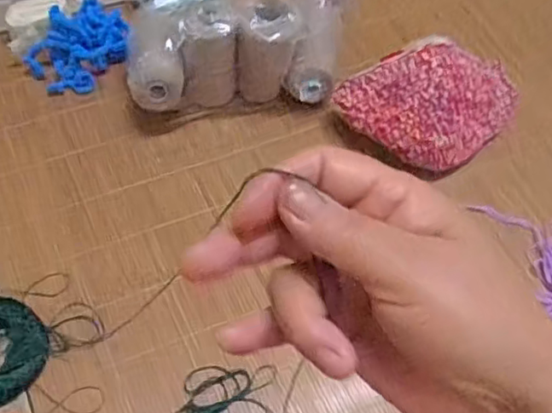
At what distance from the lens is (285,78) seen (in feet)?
2.188

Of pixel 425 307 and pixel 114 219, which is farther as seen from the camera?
pixel 114 219

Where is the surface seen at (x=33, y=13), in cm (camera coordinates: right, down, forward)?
(-28.0, -22.1, 68.9)

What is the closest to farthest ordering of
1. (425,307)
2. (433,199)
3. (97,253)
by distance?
(425,307) → (433,199) → (97,253)

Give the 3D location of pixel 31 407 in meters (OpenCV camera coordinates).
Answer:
(-0.214, 0.175, 0.486)

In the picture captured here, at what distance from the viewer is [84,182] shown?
0.625 metres

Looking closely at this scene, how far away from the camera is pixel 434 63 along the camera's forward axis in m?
0.648

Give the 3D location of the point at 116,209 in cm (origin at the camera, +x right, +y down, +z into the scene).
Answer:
(-16.6, 0.3, 60.7)

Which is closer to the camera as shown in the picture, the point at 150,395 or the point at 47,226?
the point at 150,395

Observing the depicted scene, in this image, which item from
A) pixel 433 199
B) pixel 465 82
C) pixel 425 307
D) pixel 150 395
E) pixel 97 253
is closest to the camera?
pixel 425 307

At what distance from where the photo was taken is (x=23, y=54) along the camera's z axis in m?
0.689

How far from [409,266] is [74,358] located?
0.399 m

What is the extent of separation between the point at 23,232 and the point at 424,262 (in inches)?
18.94

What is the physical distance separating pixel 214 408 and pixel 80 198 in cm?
26.5

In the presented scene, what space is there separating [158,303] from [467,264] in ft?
1.276

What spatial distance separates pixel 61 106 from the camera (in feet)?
2.222

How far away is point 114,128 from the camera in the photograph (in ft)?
2.185

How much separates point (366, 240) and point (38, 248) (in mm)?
449

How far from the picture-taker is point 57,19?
686 millimetres

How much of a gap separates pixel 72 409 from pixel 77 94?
0.367 meters

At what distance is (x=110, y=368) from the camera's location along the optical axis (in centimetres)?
51.4

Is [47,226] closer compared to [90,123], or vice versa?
[47,226]

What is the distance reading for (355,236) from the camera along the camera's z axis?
0.217 metres
